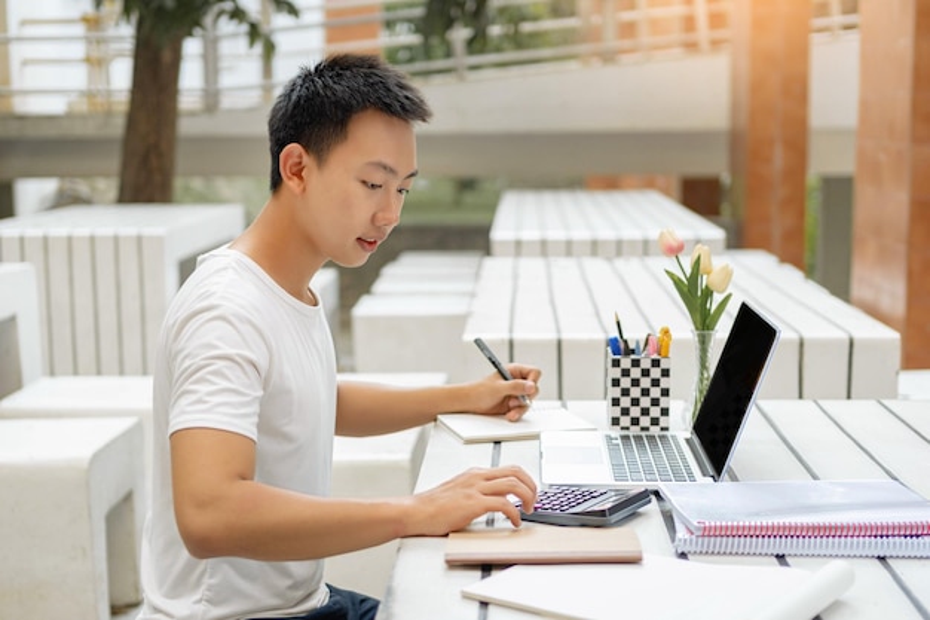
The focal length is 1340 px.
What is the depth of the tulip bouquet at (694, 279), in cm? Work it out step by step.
Opposite edges: (664, 230), (715, 328)
True size ≈ 19.3 cm
Size in the image = √((715 - 664)² + (328 - 230)²) = 110 px
Distance = focal length · true size / size in the image = 1340 · 19.3 / 110 = 235.1 cm
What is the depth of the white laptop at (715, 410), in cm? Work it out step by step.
Opposite edges: (542, 484), (778, 330)
True size ≈ 43.5 cm
Size in the image = √((778 - 542)² + (484 - 330)²) = 282 px
Distance = focal length · true size / size in the image = 1340 · 43.5 / 282 = 206.7 cm
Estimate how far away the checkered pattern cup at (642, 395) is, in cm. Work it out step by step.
Opposite edges: (638, 355), (638, 431)
True size ≈ 13.0 cm
Size in the image = 431 - 355 = 76 px
Distance = focal length · true size / size in the image = 1340 · 13.0 / 76 = 229.2 cm
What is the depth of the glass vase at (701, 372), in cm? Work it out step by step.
Opposite edges: (699, 329), (691, 425)
True size ≈ 16.6 cm
Size in the image = √((699 - 691)² + (425 - 329)²) = 96 px
Distance = focal length · true size / size in the image = 1340 · 16.6 / 96 = 231.7 cm
